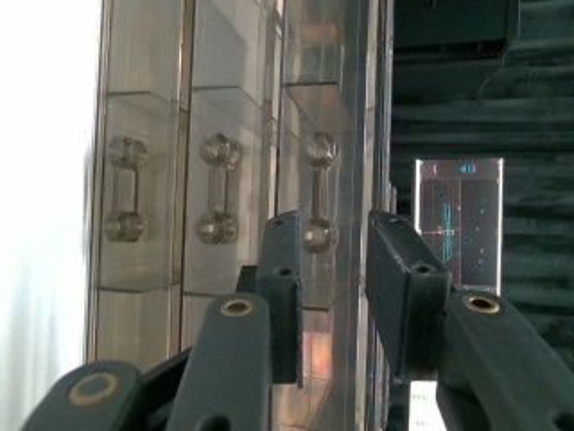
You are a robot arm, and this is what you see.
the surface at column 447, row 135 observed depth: 180 centimetres
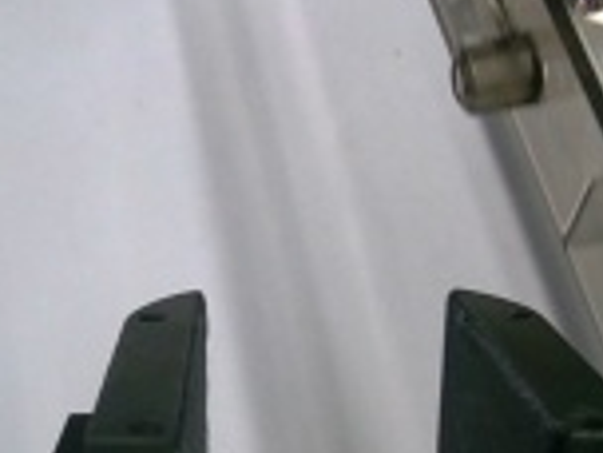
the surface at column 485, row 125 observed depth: 23 centimetres
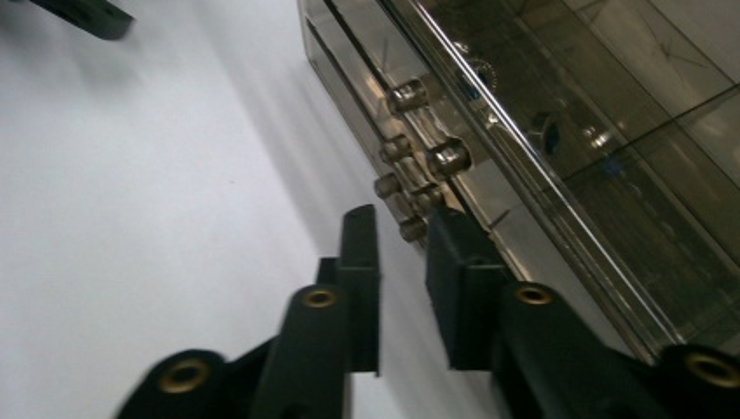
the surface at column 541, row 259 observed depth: 9 centimetres
